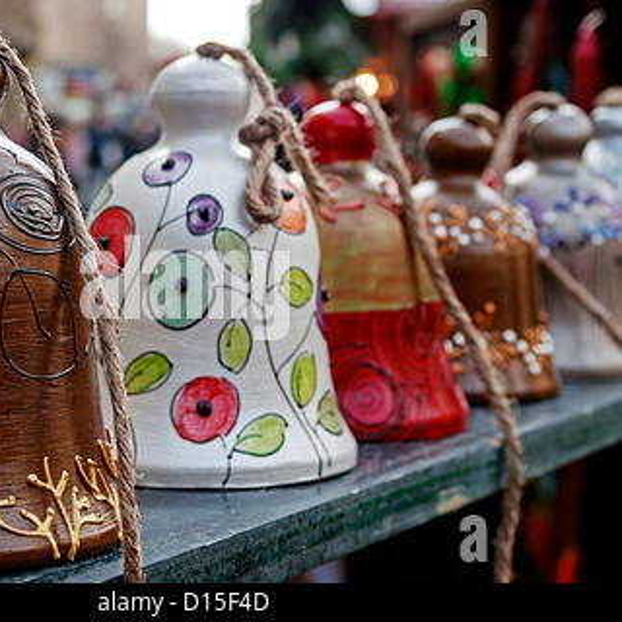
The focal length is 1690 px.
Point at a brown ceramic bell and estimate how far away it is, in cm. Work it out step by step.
Location: (486, 259)
Edge pixels: (446, 119), (527, 399)
Size in the image = √((527 − 446)² + (399 − 119)²) = 291 px
Physical size ≈ 10.8 cm
Distance from the camera = focal length × physical size / size in the image = 1690 × 10.8 / 291 = 62.7 cm
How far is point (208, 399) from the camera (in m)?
0.50
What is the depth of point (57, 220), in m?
0.44
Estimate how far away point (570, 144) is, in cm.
69.3
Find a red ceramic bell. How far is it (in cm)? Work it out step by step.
Location: (378, 292)
Edge pixels: (331, 102), (413, 436)
Size in the image = √((413 − 331)² + (436 − 102)²) = 344 px
Physical size ≈ 11.4 cm
Distance from the camera = focal length × physical size / size in the image = 1690 × 11.4 / 344 = 56.0 cm
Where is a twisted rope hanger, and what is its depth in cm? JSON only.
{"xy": [90, 269], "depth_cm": 43.2}
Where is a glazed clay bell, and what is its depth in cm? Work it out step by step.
Location: (218, 304)
Edge pixels: (172, 67), (253, 483)
Size in the image = √((253 − 172)² + (483 − 67)²) = 424 px
Physical size ≈ 12.6 cm
Distance from the camera = focal length × physical size / size in the image = 1690 × 12.6 / 424 = 50.2 cm
